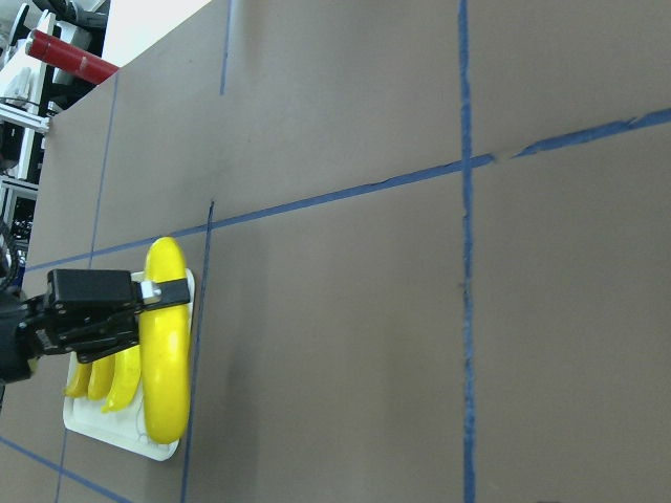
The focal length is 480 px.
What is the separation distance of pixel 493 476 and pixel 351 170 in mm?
323

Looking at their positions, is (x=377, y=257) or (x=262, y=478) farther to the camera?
(x=262, y=478)

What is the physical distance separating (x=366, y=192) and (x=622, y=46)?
9.96 inches

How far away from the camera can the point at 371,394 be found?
0.462 metres

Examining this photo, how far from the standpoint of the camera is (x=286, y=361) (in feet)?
1.789

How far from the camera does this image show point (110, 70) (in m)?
1.230

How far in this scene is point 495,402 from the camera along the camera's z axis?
38.3cm

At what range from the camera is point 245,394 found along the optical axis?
0.581m

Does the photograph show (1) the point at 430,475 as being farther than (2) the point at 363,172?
No

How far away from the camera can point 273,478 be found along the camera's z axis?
1.730 ft

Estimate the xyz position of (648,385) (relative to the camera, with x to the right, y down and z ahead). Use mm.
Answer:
(206, 89, 319)

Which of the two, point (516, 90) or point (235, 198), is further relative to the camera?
point (235, 198)

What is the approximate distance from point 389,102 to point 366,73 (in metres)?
0.055

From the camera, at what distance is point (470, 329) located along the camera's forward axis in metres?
0.407

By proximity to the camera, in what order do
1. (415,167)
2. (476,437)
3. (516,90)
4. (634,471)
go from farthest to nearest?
(415,167) > (516,90) > (476,437) > (634,471)

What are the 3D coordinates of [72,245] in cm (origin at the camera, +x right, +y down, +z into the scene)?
(-56.4, -0.9, 103.4)

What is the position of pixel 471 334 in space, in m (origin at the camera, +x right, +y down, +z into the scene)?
(0.112, 0.071, 0.406)

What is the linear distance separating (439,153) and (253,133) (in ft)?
1.000

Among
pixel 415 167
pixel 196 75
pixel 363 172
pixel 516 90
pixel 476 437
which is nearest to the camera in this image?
pixel 476 437

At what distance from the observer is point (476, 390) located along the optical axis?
1.296 feet

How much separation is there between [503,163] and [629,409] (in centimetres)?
20.9

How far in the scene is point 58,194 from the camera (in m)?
1.154

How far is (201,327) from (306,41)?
405mm
